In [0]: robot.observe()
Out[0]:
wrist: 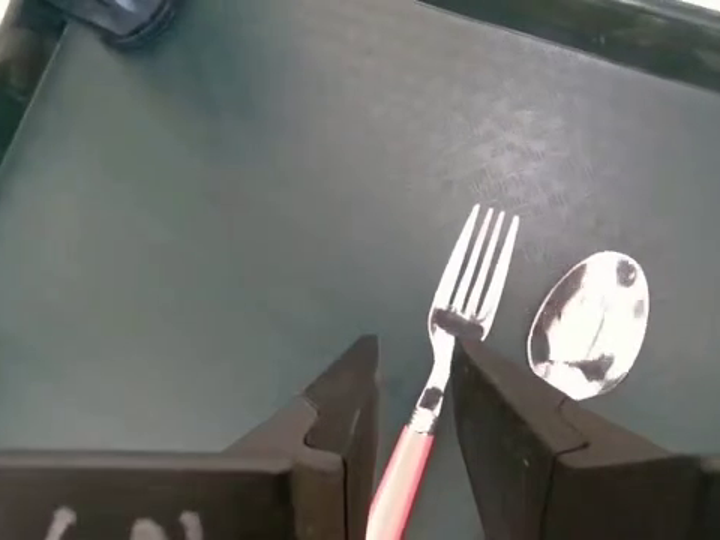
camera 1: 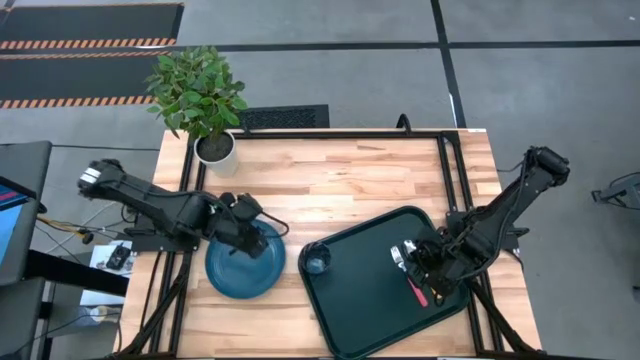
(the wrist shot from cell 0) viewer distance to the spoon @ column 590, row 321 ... 20 cm
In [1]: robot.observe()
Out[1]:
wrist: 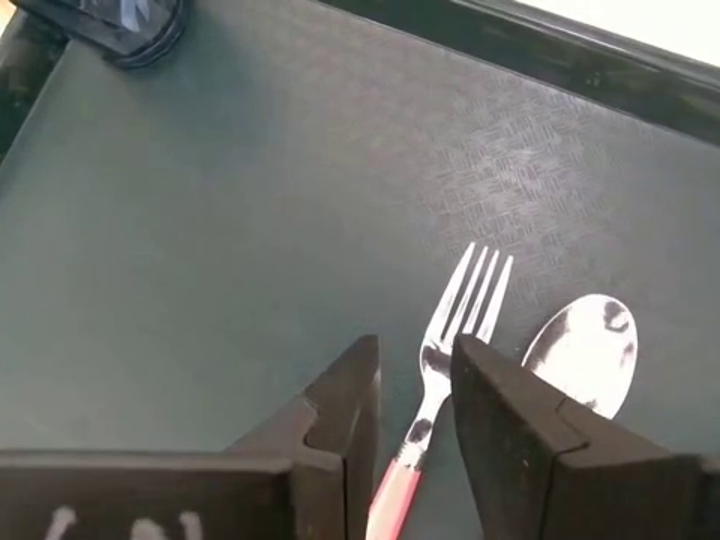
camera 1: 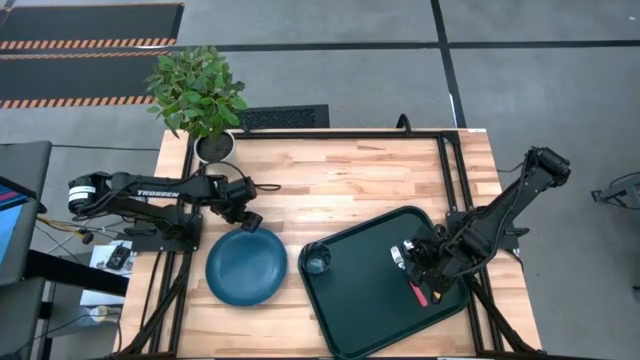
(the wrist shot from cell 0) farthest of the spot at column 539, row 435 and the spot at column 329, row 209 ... the spot at column 329, row 209
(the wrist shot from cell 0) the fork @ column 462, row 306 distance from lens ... 22 cm
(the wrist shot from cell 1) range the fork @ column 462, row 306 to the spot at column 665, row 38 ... 16 cm
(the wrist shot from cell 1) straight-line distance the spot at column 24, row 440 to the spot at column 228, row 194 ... 17 cm
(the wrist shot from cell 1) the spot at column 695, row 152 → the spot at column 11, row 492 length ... 26 cm
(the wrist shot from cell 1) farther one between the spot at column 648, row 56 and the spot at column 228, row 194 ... the spot at column 228, row 194
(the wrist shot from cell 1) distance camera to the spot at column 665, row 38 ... 22 cm
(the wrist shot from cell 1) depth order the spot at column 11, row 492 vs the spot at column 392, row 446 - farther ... the spot at column 392, row 446
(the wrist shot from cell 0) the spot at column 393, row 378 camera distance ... 22 cm
